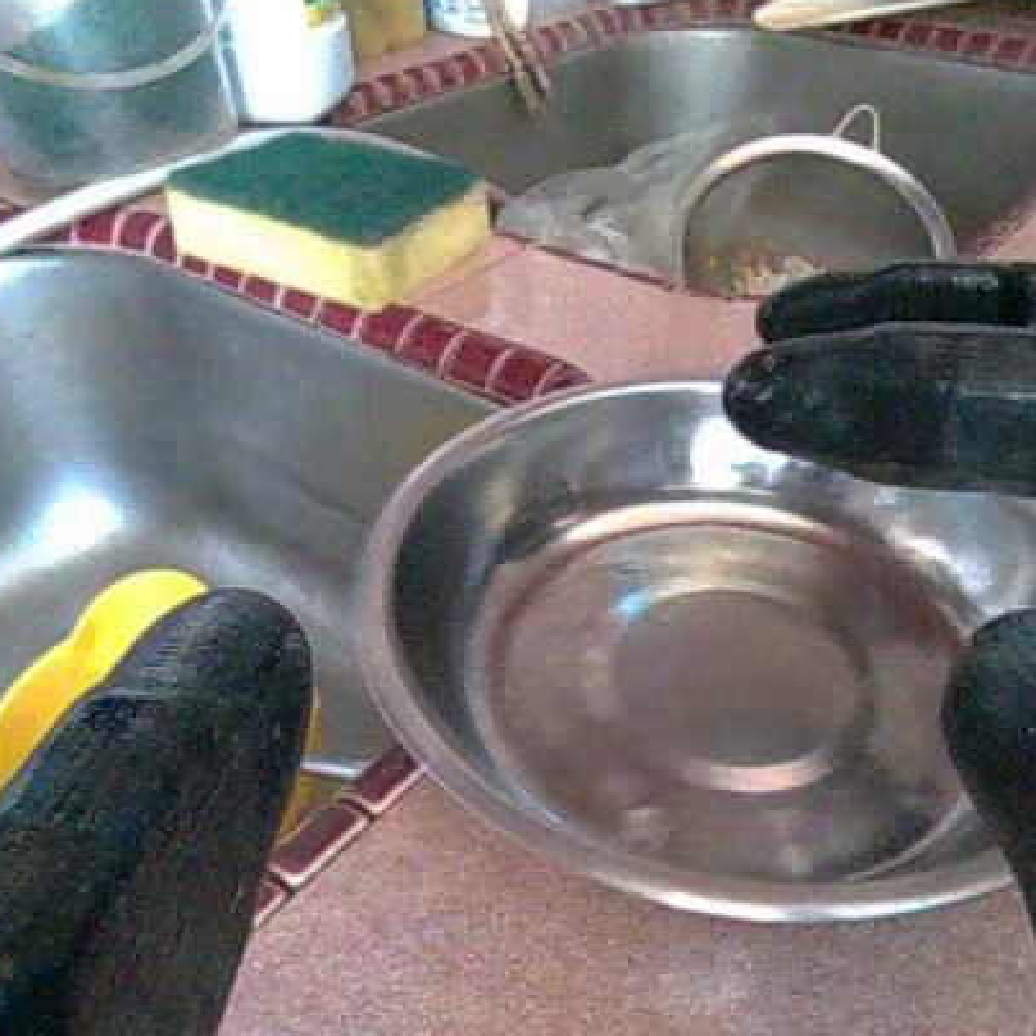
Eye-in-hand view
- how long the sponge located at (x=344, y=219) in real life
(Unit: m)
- 0.106 m.
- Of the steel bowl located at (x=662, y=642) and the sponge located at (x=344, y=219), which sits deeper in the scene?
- The sponge.
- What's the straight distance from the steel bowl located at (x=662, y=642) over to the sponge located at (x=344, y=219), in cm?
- 20.3 cm.
